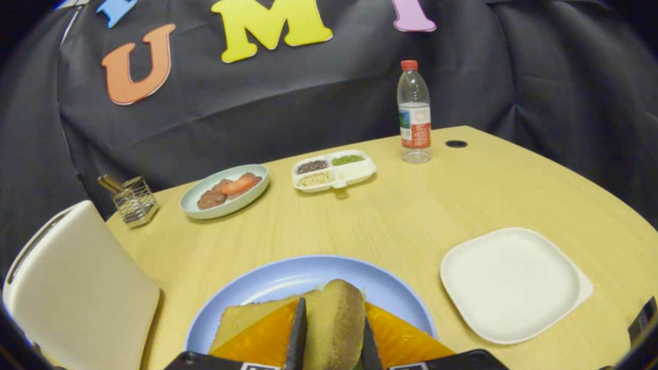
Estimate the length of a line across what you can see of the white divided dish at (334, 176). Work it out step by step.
Physical size ≈ 17.0 cm
Opposite edges: (292, 180), (373, 162)
Size in the image = √((373 − 292)² + (180 − 162)²) = 83 px
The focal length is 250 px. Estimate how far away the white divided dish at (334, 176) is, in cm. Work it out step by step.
Depth = focal length × physical size ÷ size in the image = 250 × 17.0 ÷ 83 = 51.2 cm
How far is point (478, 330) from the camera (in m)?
0.142
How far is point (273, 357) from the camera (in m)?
0.074
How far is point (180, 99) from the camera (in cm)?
59.7
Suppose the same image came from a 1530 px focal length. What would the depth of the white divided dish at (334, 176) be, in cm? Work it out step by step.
Depth = focal length × physical size ÷ size in the image = 1530 × 17.0 ÷ 83 = 313.4 cm
